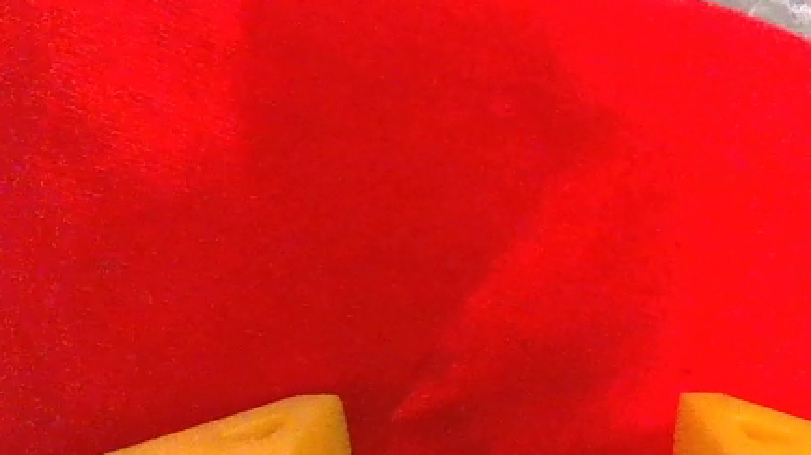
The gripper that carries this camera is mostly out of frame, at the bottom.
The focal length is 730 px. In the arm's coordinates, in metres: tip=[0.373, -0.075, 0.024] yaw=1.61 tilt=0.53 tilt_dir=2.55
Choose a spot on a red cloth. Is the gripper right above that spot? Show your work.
Red cloth: at (261, 122)
Where the gripper would land: (489, 414)
Error right in the image ≈ -0.029 m
Error up in the image ≈ 0.040 m
Image right, in the arm's axes = (cos(yaw), sin(yaw)) = (cos(1.61), sin(1.61)) = (-0.039, 0.999)
Image up, in the arm's axes = (-sin(yaw), cos(yaw)) = (-0.999, -0.039)
Move = error right × image right + error up × image up = -0.029 × (-0.039, 0.999) + 0.040 × (-0.999, -0.039) = (-0.039, -0.031) m
Target = tip + move = (0.373, -0.075) + (-0.039, -0.031) = (0.334, -0.106) m
Length of the move = √((-0.039)² + (-0.031)²) = 0.050 m
Lined up (within 0.02 m)? 0.050 ≥ 0.02, so no
